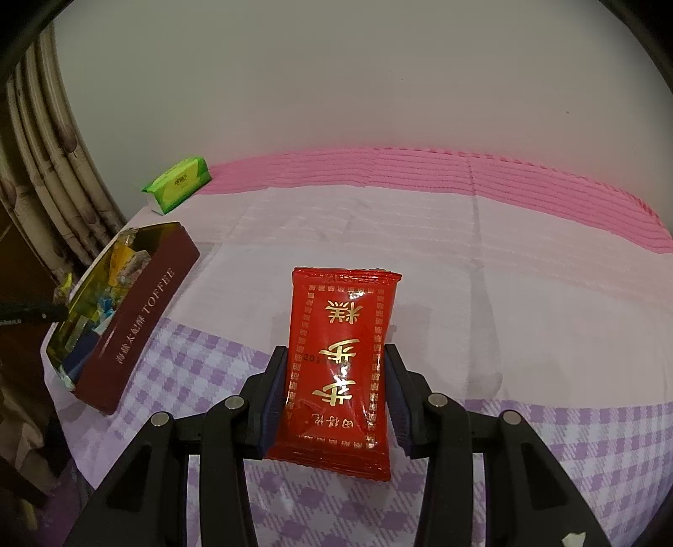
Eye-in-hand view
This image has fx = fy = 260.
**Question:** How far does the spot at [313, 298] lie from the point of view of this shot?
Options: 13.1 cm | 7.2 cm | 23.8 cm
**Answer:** 13.1 cm

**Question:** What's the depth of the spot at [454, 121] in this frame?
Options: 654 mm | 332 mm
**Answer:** 332 mm

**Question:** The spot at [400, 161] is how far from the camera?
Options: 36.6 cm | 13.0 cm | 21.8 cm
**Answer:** 36.6 cm

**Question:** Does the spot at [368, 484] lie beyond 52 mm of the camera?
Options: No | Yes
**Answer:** Yes

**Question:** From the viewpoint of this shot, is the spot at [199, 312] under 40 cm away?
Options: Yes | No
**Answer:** Yes

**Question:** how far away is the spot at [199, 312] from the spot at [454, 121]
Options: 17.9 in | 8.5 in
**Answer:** 17.9 in

